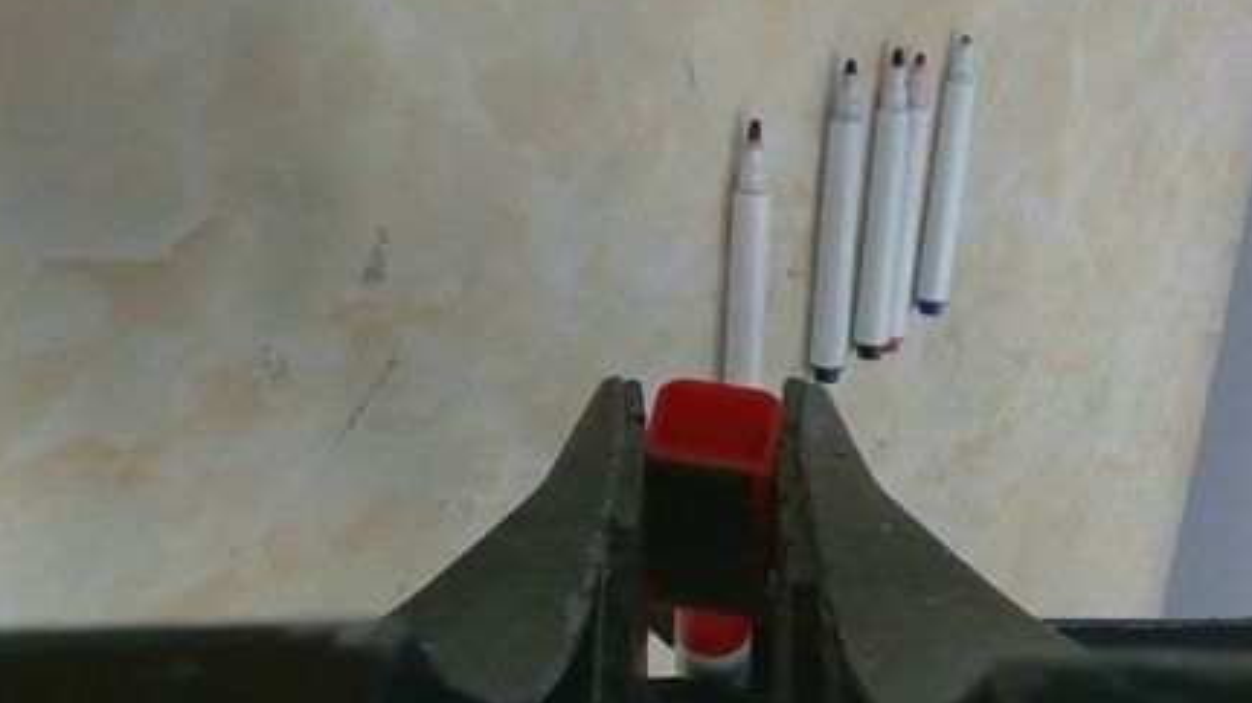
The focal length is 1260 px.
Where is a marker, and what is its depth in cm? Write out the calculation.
Pixel: (945, 198)
Edge pixels: (931, 315), (965, 36)
Size in pixels = sqrt((965 - 931)^2 + (315 - 36)^2) = 281 px
Real size ≈ 8.5 cm
Depth = focal length * real size / size in pixels = 1260 * 8.5 / 281 = 38.1 cm
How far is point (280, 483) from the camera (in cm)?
21.1
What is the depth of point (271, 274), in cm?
20.3
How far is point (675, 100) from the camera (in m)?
0.278
